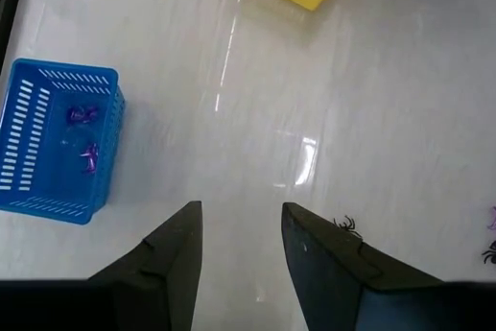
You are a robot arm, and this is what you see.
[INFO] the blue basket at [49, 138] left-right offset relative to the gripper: left by 8 inches
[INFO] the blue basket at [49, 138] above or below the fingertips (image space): above
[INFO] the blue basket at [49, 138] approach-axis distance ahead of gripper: 10 inches
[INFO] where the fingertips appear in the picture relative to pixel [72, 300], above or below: above
